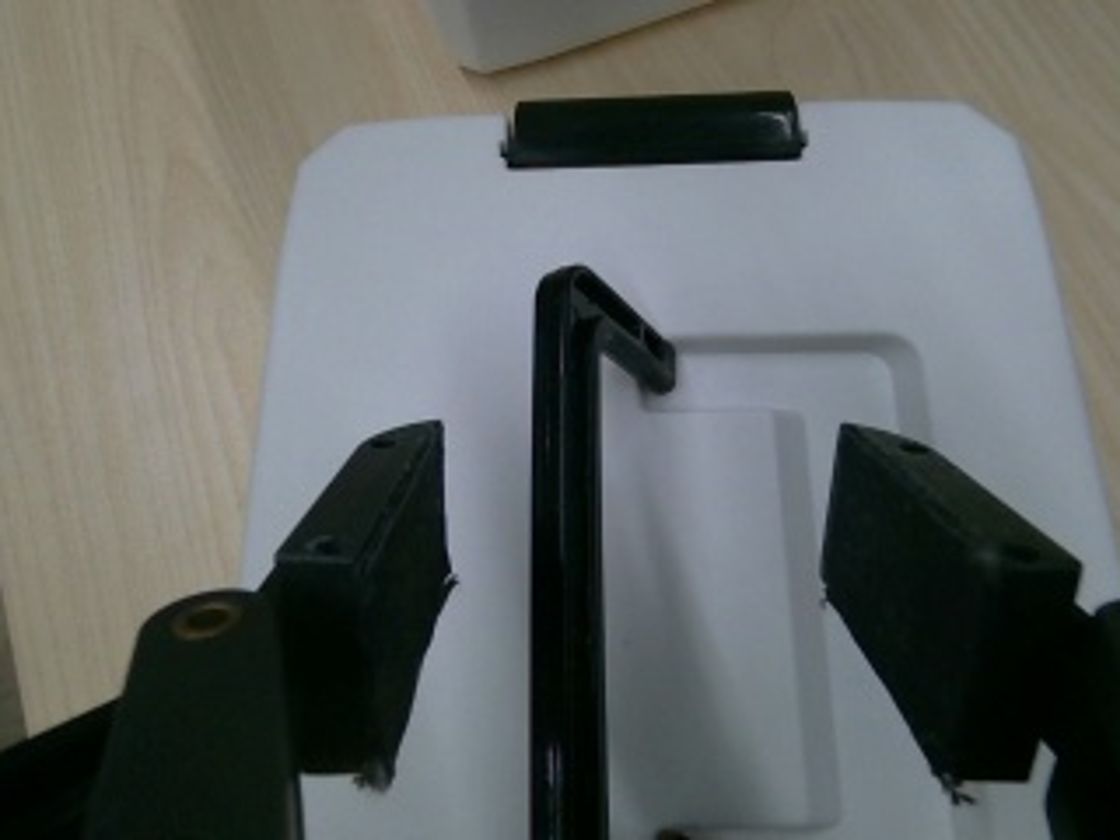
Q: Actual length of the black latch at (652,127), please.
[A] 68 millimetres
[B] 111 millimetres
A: [A] 68 millimetres
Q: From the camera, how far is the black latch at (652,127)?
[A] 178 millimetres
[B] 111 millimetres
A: [A] 178 millimetres
